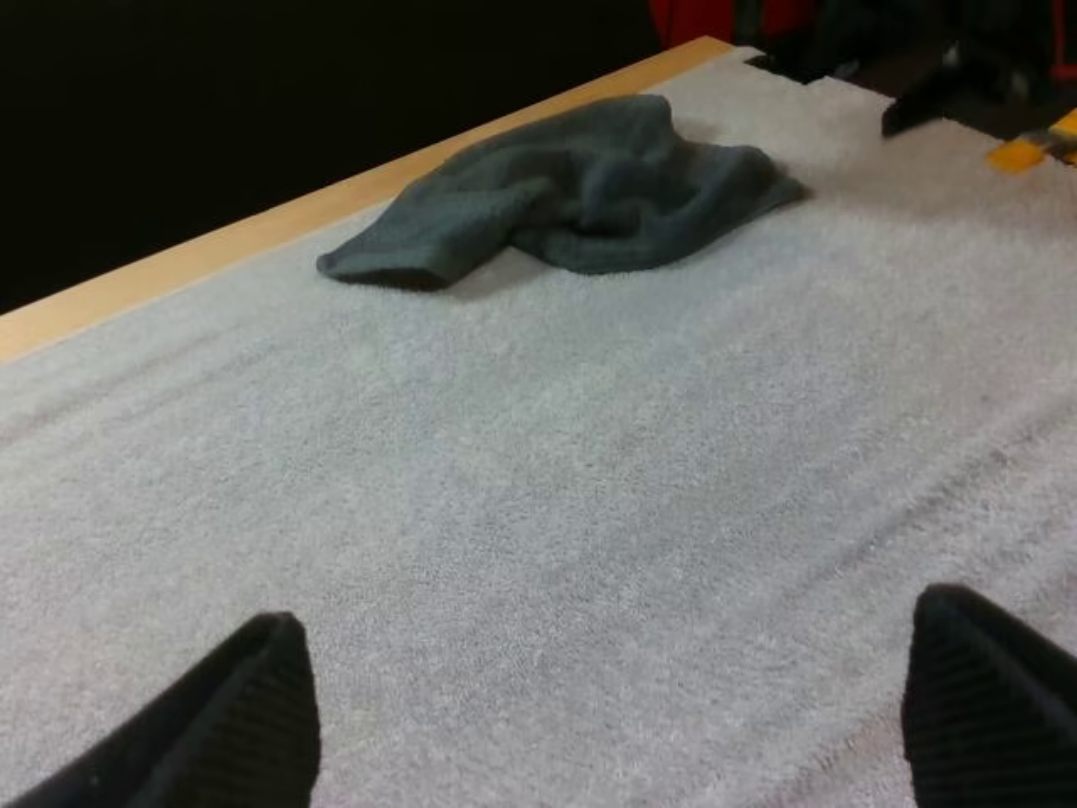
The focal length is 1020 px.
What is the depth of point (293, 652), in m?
0.096
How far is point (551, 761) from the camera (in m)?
0.400
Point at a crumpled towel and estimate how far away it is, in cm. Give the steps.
Pixel: (564, 202)
Edges: (373, 223), (772, 162)
Apparent size = √((772 - 373)² + (223 - 162)²) = 404 px
Actual size ≈ 27.3 cm
Depth = focal length · actual size / apparent size = 1020 · 27.3 / 404 = 68.9 cm
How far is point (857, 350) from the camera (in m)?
0.569
